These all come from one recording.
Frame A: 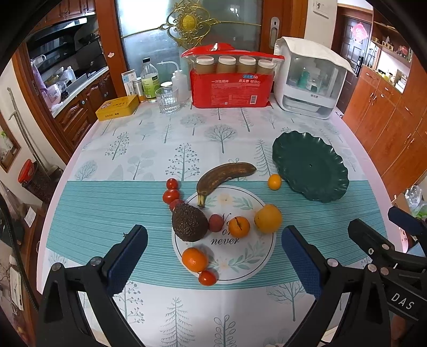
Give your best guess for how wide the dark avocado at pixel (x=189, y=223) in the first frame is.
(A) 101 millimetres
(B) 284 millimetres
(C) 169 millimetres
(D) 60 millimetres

D

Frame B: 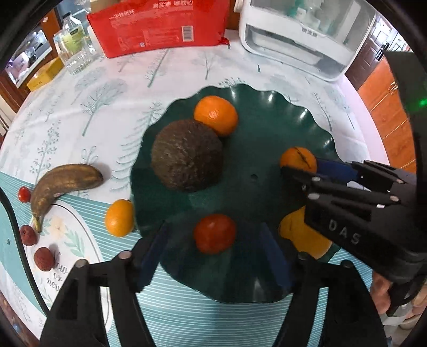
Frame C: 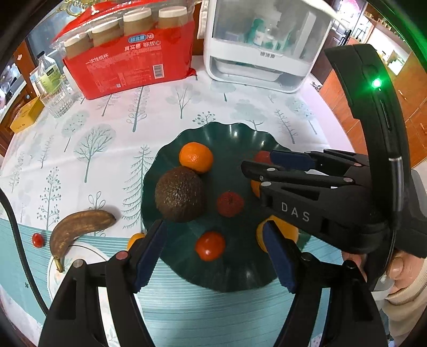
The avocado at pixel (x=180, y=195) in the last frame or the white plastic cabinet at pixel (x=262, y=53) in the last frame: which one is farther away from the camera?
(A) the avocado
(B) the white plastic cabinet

B

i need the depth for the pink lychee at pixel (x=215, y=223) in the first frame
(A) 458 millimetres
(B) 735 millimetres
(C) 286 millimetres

C

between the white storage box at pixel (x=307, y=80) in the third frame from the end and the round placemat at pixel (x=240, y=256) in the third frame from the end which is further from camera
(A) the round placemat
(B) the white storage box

B

